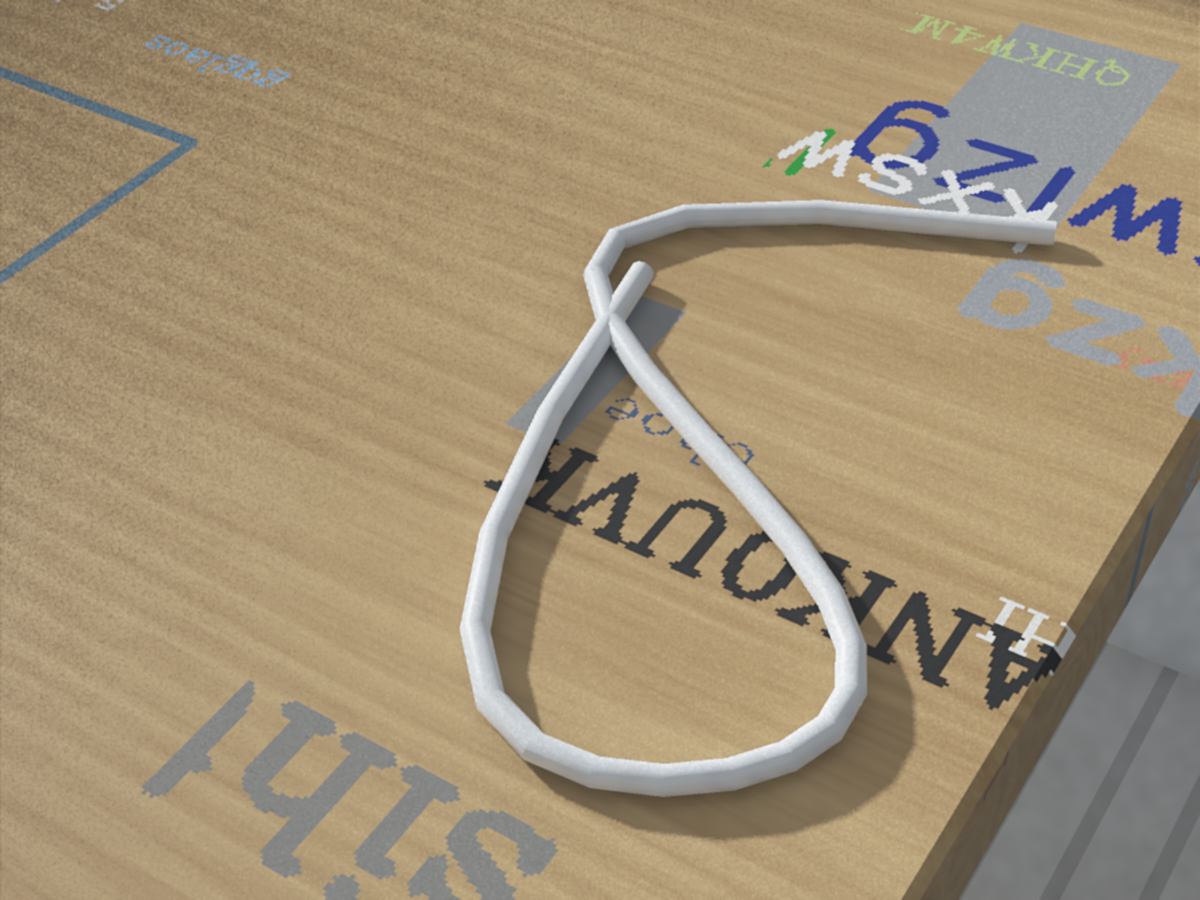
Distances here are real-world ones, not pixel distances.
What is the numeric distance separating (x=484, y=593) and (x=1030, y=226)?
0.15 m

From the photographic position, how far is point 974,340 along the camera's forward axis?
353mm

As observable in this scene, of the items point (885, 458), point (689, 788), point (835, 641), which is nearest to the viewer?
point (689, 788)

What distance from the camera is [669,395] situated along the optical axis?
33.6cm

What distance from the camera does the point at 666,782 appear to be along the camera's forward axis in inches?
10.68

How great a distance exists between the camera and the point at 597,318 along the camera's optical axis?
357mm

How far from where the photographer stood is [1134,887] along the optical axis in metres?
1.22

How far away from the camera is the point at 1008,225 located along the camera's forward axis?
373mm

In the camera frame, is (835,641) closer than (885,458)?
Yes

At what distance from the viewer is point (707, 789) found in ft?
0.89

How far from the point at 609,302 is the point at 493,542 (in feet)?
0.23

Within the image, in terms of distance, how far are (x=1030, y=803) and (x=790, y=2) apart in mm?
934

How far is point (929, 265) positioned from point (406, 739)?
0.16m

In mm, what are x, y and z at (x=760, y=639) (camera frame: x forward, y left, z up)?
(298, -27, -32)

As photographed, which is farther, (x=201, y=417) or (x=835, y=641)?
(x=201, y=417)

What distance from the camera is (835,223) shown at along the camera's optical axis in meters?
0.38

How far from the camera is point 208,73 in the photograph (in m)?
0.44

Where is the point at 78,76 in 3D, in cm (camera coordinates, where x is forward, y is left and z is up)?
(44.2, 13.1, 9.4)

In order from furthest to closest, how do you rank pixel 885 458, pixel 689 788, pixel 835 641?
pixel 885 458 → pixel 835 641 → pixel 689 788

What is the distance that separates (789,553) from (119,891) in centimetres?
12.3

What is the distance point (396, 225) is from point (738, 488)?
11.5 cm

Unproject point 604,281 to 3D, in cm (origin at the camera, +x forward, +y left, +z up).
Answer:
(36.4, -0.1, 3.5)
